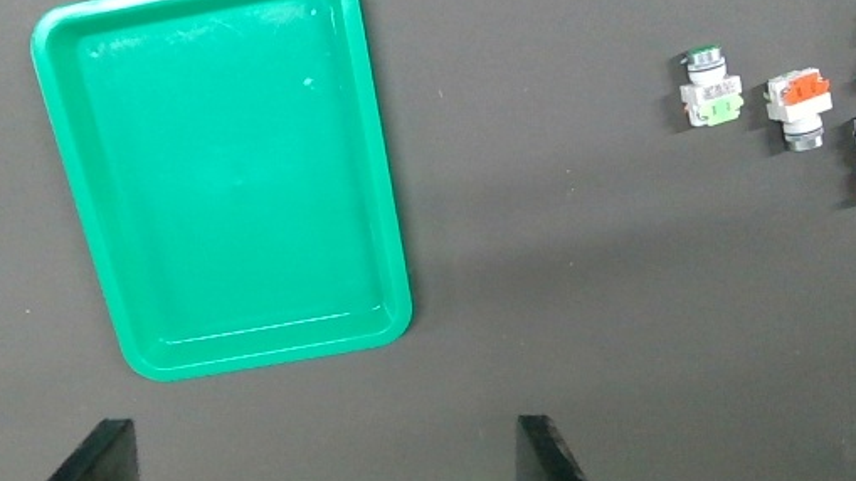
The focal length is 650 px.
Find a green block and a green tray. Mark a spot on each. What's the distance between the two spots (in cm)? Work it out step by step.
Green block: at (710, 89), depth ≈ 52.7 cm
Green tray: at (222, 163), depth ≈ 56.7 cm
Offset in the image plane ≈ 40.9 cm
Depth offset = 56.7 - 52.7 = 4.0 cm
Total distance = √(offset in the image plane² + depth offset²) = √(40.9² + 4.0²) = 41.1 cm
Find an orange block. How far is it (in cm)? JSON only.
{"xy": [801, 110], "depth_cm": 52.9}
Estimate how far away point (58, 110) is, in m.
0.52
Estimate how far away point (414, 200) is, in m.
0.58
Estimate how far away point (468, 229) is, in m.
0.58
